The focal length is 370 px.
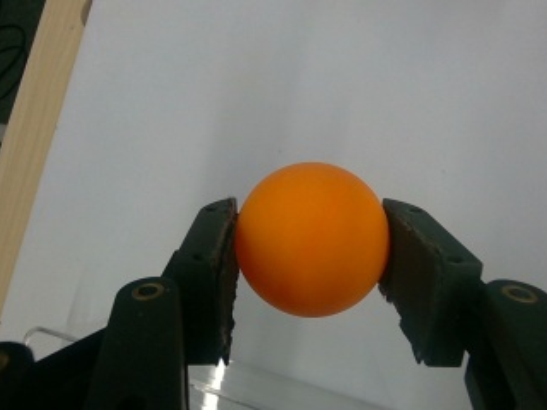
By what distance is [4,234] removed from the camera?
1.315 feet

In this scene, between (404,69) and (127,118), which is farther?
(127,118)

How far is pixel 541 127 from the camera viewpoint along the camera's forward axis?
0.844 feet

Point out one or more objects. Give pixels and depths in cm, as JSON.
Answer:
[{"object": "orange ball", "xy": [311, 238], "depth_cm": 7.5}, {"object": "wooden strip", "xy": [17, 171], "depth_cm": 41.1}]

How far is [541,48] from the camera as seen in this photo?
10.45 inches

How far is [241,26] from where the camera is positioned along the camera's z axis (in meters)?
0.342

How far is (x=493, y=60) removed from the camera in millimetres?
274

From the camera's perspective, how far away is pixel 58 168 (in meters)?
0.376

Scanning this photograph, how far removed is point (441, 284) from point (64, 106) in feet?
1.394

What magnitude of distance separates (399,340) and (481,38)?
9.22 inches

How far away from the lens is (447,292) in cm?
6.3

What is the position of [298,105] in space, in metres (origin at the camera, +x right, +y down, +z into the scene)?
(0.021, -0.084, 0.313)

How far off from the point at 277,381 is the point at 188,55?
0.298 meters

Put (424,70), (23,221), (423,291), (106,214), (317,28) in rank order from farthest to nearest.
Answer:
(23,221)
(106,214)
(317,28)
(424,70)
(423,291)

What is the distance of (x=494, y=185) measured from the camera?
0.260 meters

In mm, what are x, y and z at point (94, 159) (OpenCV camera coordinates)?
(-175, -44, 365)

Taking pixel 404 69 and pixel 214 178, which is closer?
pixel 404 69

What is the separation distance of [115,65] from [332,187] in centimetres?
37.0
